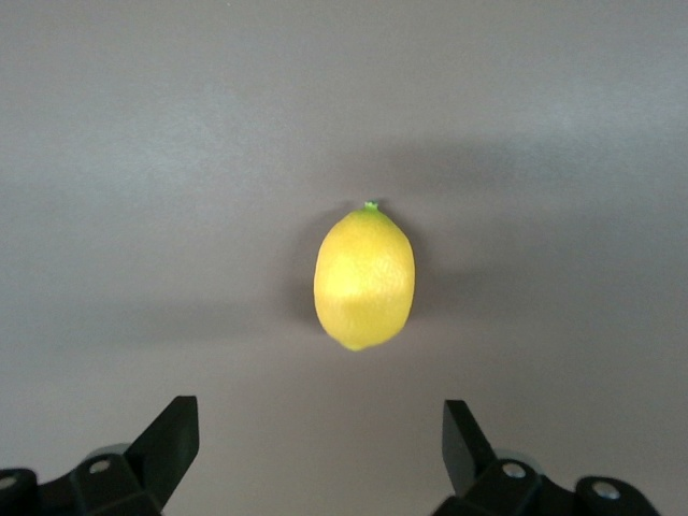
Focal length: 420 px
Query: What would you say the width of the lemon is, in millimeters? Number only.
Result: 61
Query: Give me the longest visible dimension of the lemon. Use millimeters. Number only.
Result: 91
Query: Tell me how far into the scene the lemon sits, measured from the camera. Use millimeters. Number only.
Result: 240
